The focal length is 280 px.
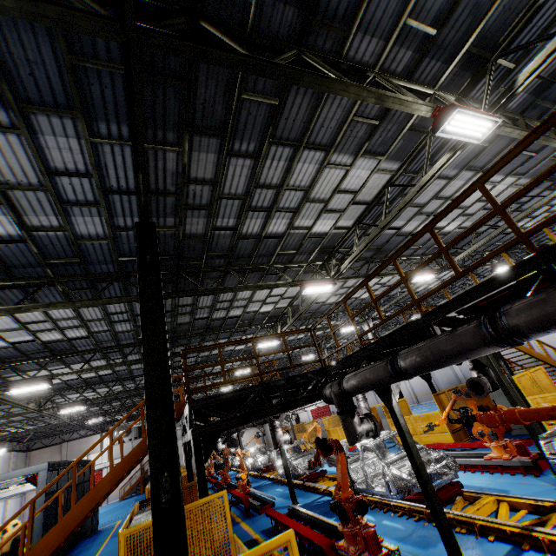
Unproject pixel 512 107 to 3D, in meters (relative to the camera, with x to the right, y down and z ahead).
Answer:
(6.83, -4.96, 8.08)

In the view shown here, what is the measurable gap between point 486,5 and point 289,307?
1405 centimetres

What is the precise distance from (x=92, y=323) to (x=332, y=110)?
12.8 m

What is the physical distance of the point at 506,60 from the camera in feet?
22.0

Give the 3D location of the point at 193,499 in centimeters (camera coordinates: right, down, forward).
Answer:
(-269, 701, 882)

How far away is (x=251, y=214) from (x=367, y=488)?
9.46m

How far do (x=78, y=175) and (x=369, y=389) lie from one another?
8.01 meters

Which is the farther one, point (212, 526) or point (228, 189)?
point (228, 189)

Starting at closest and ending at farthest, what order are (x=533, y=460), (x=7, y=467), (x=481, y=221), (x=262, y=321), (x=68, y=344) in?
(x=481, y=221), (x=533, y=460), (x=68, y=344), (x=262, y=321), (x=7, y=467)

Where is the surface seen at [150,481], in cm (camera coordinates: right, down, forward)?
(-191, 306, 417)

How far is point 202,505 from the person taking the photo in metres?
5.82

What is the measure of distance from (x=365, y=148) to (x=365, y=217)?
322 centimetres

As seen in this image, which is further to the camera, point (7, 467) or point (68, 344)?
point (7, 467)

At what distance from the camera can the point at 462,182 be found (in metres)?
10.7

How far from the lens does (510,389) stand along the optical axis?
24.5 feet

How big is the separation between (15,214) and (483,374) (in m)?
13.2

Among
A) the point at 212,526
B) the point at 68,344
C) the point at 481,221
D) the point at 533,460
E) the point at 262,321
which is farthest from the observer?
the point at 262,321

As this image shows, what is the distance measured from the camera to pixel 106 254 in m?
8.82

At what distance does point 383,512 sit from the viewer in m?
8.29

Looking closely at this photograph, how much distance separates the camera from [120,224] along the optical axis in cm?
788

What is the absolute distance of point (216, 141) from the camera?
6.48 m

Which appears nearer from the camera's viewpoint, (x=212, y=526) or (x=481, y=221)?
(x=481, y=221)

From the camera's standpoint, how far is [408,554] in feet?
19.5
